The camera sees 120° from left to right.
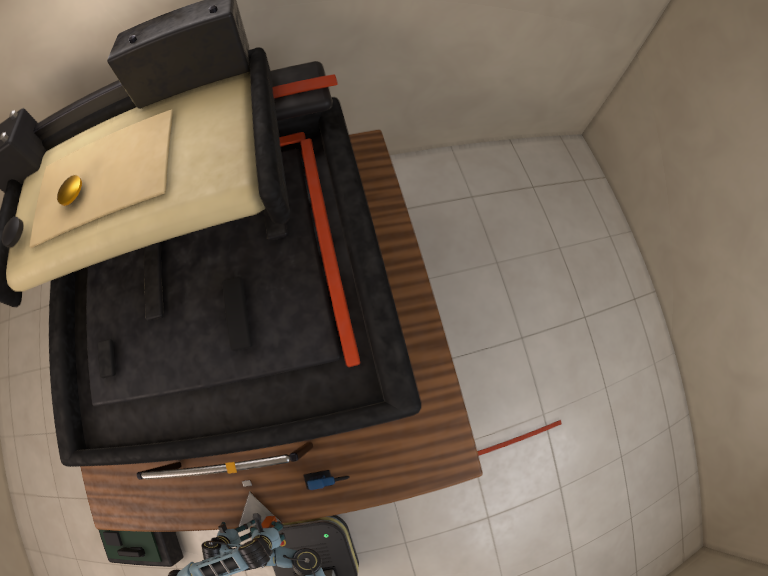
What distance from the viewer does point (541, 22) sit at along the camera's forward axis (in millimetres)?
1509

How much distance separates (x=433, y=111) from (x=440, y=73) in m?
0.327

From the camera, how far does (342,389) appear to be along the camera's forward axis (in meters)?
1.059

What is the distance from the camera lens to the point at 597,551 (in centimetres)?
171.4

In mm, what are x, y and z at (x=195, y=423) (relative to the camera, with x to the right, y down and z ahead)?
(-595, 428, 1004)

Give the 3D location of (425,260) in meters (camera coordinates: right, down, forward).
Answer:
(0.257, -0.170, 2.263)

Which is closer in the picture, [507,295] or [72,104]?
[72,104]

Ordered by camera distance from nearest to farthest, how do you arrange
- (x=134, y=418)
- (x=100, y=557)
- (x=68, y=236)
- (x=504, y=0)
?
1. (x=68, y=236)
2. (x=134, y=418)
3. (x=504, y=0)
4. (x=100, y=557)

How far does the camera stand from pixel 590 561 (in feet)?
5.554

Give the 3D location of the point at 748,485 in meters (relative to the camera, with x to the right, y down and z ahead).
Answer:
(2.464, 1.335, 1.333)

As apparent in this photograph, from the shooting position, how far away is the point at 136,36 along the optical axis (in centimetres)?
78.7

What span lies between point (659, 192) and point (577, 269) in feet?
2.795

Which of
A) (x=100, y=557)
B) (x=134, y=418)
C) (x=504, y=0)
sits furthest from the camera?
(x=100, y=557)

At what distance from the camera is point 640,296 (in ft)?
7.377

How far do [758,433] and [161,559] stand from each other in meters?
3.741

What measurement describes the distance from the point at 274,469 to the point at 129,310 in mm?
764

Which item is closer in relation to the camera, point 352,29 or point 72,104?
point 72,104

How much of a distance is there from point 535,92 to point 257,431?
248.5 centimetres

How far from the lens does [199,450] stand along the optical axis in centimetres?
90.9

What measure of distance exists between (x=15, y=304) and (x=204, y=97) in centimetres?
105.5

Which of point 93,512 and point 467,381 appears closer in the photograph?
point 93,512

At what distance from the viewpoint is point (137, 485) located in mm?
1106

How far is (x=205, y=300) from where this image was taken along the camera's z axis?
1.092 m
